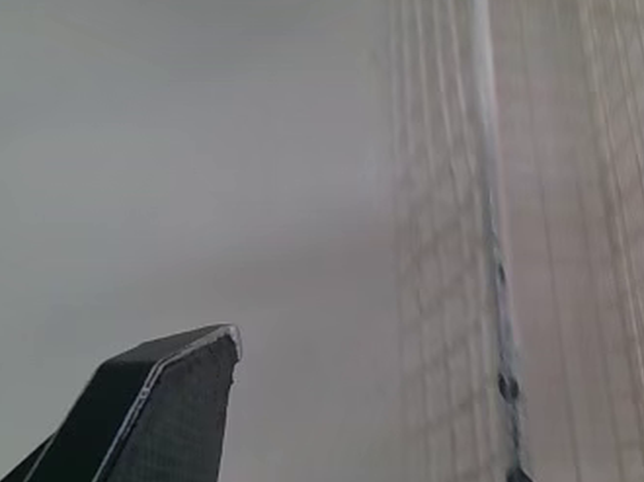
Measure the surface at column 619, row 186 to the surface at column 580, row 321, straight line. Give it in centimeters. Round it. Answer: Roughly 5cm
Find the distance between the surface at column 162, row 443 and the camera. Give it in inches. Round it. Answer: Roughly 3in
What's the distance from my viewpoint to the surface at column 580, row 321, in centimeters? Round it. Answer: Roughly 23cm
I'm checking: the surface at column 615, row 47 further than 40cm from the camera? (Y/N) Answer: N
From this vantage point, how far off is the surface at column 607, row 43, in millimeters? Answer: Roughly 284mm
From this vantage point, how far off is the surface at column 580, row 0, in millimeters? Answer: Roughly 291mm
